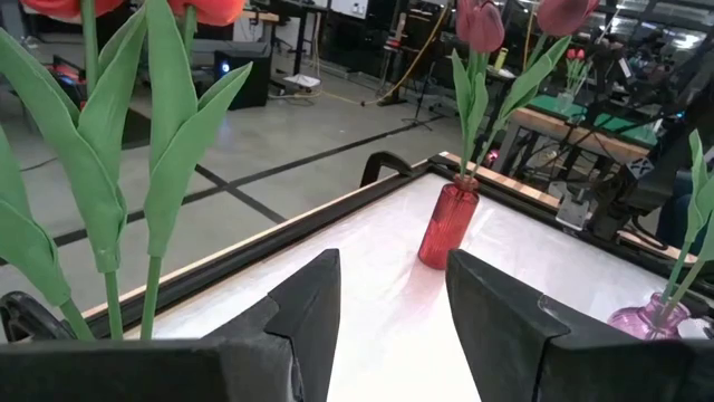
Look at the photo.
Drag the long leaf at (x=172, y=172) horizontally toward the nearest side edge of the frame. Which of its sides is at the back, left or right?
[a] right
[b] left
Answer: a
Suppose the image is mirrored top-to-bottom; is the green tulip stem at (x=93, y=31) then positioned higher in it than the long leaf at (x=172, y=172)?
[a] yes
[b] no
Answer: b
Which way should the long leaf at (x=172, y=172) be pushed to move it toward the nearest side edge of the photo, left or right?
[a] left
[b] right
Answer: a
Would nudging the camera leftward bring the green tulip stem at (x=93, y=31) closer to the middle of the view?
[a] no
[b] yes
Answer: b
